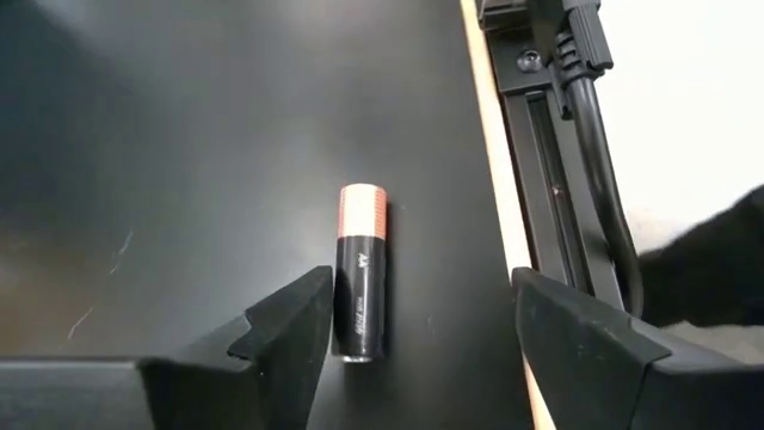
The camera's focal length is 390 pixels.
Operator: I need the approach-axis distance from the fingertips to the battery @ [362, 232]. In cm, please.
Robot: 1.3
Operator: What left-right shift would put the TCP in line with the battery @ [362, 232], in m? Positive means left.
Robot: +0.017
